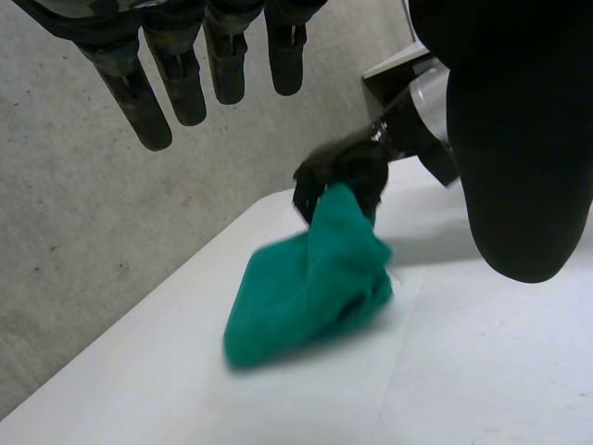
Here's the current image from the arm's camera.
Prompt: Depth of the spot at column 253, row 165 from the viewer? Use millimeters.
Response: 1013 millimeters

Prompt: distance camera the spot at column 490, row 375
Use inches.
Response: 10.1 inches

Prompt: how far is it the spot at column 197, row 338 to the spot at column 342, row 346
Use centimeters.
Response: 21.4 centimeters

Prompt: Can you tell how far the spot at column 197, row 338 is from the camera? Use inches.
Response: 18.5 inches

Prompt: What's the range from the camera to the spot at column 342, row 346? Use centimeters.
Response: 34.8 centimeters

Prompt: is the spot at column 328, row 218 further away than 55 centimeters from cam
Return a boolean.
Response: false

